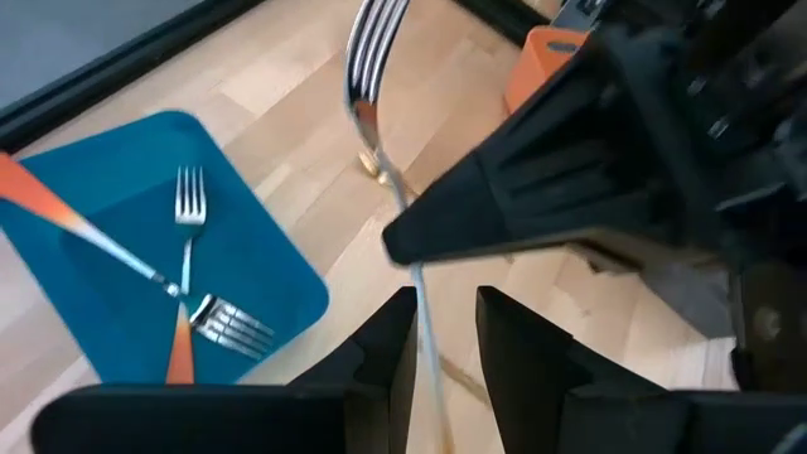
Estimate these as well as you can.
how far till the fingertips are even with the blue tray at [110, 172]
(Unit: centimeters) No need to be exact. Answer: Close to 19 cm.
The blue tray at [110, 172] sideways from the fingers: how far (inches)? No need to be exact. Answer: Around 9 in to the left.
